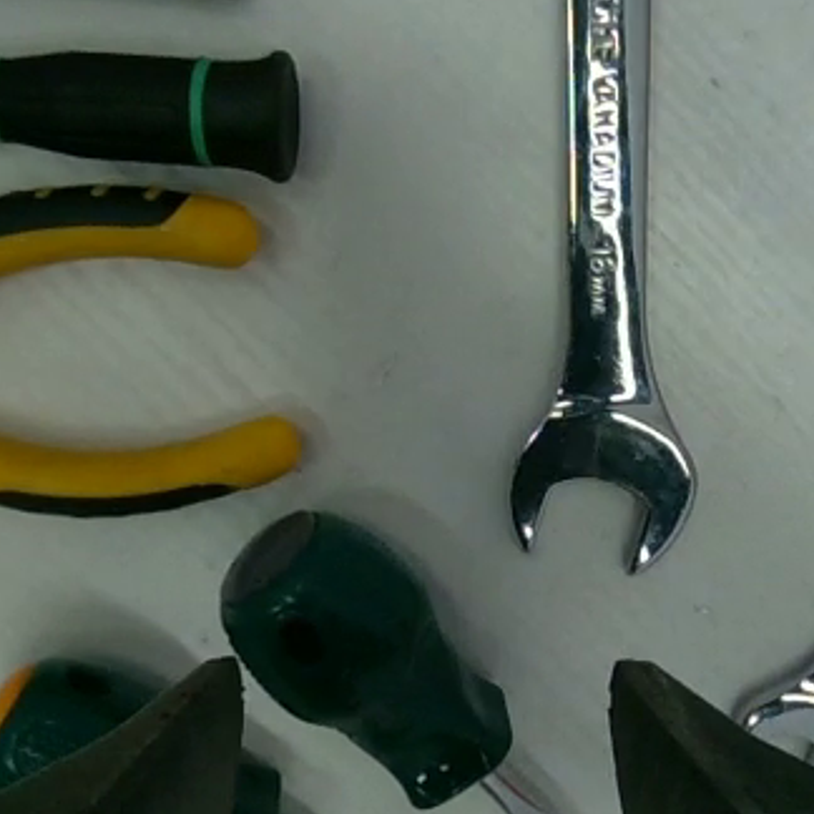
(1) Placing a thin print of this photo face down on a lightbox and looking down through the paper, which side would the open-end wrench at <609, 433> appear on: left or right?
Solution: left
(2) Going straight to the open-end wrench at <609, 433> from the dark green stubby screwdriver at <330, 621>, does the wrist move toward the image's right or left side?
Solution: right
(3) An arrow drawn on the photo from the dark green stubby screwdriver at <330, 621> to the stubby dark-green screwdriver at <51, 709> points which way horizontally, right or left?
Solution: left
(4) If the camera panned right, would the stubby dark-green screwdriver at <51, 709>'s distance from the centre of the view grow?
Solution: yes
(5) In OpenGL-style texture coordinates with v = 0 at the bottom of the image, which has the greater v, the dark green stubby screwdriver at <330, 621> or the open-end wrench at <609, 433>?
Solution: the open-end wrench
